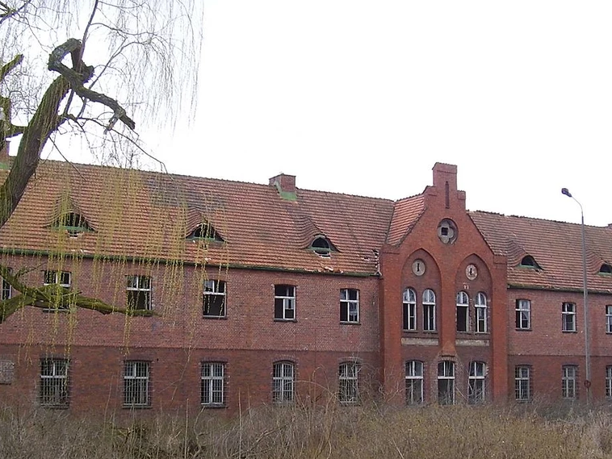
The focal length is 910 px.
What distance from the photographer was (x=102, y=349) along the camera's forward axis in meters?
26.4

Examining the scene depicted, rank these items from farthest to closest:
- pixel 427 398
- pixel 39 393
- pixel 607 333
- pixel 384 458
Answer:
pixel 607 333 > pixel 427 398 > pixel 39 393 > pixel 384 458

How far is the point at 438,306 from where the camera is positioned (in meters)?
33.0

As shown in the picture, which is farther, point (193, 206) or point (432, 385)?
point (432, 385)

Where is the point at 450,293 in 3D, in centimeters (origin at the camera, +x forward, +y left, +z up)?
(3314, -531, -234)

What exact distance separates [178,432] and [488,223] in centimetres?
2264

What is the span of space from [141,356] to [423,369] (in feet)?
34.4

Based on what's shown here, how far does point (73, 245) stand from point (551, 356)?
88.3 ft

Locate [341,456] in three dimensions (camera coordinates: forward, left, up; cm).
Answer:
(1521, -59, -384)

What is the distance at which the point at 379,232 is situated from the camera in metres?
33.9

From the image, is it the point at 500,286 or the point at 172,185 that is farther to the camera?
the point at 500,286

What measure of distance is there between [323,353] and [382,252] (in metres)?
4.16

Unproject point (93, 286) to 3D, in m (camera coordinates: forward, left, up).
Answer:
(14.44, 3.36, -0.91)

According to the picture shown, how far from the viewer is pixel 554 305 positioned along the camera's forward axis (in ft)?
118

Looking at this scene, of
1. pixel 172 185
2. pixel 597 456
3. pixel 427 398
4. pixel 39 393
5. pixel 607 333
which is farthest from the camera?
pixel 607 333

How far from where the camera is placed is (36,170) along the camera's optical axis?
484 inches

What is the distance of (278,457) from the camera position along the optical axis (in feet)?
52.4

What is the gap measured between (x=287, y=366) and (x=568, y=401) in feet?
35.6

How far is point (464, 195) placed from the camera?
3421 cm

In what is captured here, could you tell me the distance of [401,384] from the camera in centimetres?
3080

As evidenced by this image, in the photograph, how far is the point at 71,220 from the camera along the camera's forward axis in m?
12.3

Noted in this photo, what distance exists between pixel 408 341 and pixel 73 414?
40.5 feet

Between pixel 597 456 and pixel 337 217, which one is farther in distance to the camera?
pixel 337 217
